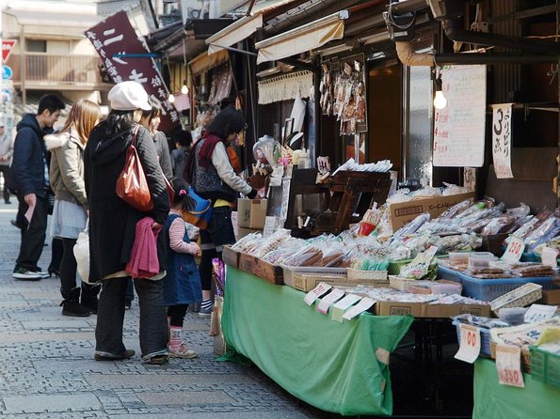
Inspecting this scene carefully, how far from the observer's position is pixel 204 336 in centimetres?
950

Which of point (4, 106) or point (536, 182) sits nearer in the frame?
point (536, 182)

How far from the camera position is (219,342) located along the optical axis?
8.55 metres

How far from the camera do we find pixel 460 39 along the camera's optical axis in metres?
7.28

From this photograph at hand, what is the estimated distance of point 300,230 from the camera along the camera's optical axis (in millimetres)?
8906

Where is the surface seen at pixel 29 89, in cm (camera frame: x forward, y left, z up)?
(5274, 1254, 601)

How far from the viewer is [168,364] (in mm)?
8145

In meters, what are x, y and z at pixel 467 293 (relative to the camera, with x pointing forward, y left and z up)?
(6.17, -1.10, -0.49)

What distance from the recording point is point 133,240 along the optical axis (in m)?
7.78

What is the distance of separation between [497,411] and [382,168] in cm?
428

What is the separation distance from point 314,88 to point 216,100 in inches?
202

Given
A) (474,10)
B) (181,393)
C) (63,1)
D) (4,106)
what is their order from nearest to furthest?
(181,393), (474,10), (4,106), (63,1)

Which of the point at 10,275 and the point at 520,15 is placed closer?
the point at 520,15

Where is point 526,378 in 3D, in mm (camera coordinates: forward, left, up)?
(4741, -1112, -762)

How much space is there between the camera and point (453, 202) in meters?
8.24

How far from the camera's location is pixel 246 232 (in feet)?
33.7

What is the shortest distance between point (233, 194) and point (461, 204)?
3123 mm

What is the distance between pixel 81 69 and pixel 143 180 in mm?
46088

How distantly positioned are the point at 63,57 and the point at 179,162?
3860 cm

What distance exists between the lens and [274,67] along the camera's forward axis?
14469mm

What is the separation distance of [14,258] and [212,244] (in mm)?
6384

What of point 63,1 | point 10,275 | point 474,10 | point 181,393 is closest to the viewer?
point 181,393

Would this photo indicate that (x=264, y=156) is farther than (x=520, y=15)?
Yes
